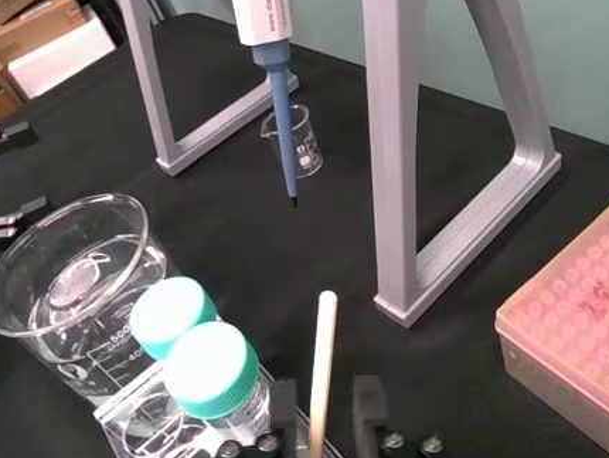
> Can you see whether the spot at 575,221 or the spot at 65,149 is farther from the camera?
the spot at 65,149
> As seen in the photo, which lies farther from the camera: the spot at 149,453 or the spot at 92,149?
the spot at 92,149
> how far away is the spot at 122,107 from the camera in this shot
26.1in
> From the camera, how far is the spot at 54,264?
12.5in
